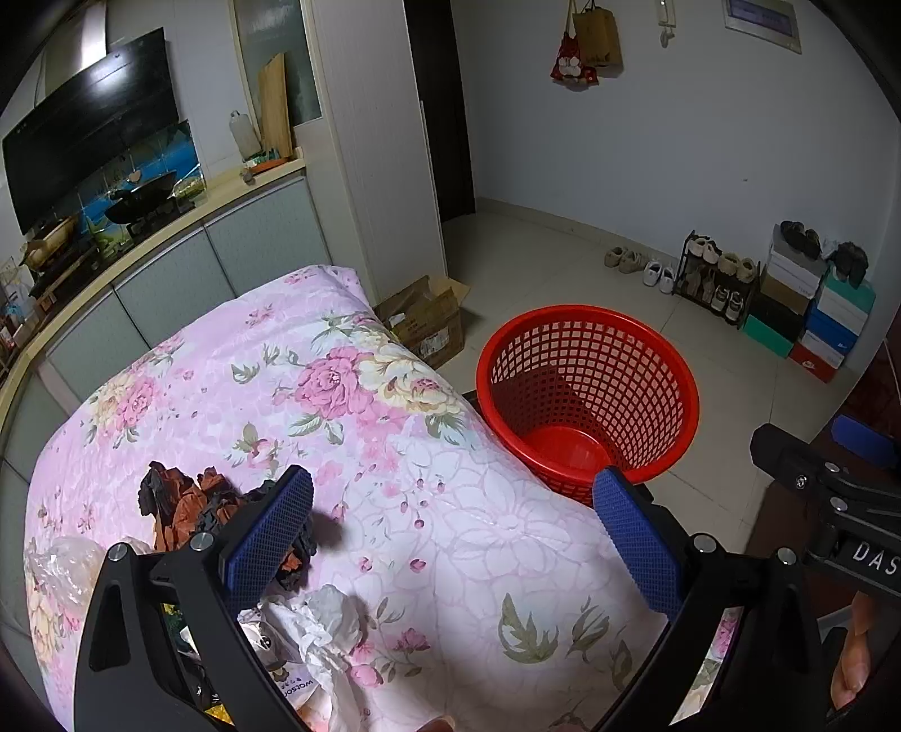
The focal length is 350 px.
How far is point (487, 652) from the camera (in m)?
0.14
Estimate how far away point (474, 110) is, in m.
1.79
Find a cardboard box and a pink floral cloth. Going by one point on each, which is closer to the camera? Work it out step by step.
Cardboard box: at (423, 313), depth ≈ 111.2 cm
Pink floral cloth: at (508, 614), depth ≈ 15.3 cm
Compare the depths: 15.3 < 111.2
Closer to the camera: pink floral cloth
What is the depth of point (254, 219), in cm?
92.0
